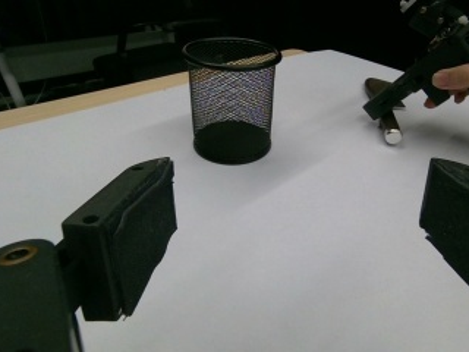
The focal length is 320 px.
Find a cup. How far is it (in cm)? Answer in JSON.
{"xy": [220, 112], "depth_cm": 28.4}
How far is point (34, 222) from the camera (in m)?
0.24
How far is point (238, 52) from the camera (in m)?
0.32
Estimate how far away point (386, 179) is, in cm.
31.6
